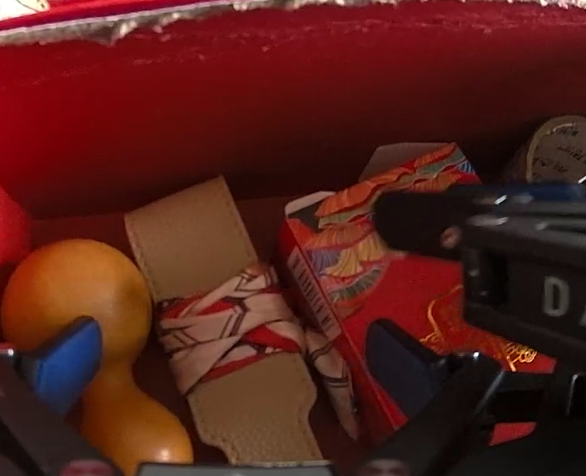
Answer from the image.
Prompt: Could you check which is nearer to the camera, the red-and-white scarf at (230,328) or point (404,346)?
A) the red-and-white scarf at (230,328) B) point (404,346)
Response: B

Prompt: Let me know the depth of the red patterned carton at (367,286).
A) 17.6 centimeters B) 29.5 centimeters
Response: A

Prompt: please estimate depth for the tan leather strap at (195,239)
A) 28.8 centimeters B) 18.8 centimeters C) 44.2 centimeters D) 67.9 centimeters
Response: B

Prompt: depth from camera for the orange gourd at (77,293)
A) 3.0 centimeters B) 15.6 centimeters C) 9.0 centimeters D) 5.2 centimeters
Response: B

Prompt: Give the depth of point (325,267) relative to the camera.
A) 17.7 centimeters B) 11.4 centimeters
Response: A

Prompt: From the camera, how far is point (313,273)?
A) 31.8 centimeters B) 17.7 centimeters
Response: B

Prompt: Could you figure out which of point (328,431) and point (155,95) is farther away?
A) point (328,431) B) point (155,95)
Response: A

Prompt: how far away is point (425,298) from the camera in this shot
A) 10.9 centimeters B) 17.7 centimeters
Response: B

